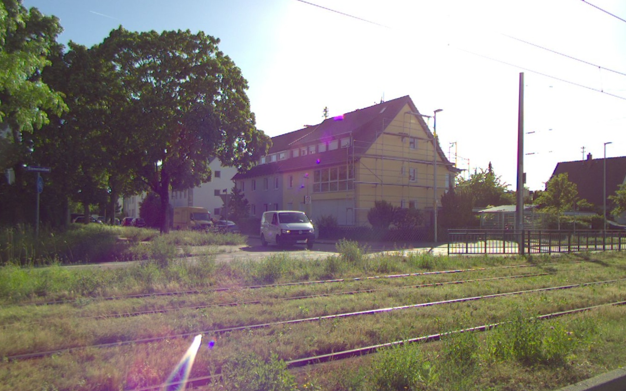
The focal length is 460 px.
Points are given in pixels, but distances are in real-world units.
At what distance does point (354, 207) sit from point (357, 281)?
1106 inches

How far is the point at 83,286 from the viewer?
8089mm

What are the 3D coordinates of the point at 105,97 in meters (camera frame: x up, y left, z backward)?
(4.89, 10.81, -23.21)

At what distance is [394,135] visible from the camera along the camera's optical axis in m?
40.1

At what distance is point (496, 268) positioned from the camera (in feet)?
40.7

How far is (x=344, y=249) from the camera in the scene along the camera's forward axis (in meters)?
13.5

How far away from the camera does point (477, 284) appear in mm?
9255

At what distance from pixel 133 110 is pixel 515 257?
17.7 metres

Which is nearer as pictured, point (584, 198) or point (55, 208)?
point (55, 208)

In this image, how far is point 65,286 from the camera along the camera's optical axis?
792 centimetres

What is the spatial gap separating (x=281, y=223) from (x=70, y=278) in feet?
50.1

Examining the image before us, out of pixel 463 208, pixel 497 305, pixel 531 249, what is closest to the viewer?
pixel 497 305

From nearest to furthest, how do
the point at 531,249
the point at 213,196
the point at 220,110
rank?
1. the point at 531,249
2. the point at 220,110
3. the point at 213,196

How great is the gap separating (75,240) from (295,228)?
10.7 meters

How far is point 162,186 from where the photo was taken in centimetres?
2936

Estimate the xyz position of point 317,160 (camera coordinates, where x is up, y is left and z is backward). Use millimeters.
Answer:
(2955, -349, -40865)

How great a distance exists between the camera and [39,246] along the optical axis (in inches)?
579

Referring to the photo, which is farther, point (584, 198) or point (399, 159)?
point (584, 198)

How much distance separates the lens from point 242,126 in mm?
26096

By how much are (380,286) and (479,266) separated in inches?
228

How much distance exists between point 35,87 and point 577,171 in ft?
223

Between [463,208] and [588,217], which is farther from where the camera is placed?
[588,217]

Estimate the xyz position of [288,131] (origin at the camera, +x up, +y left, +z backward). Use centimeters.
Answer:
(741, 307, -5519)
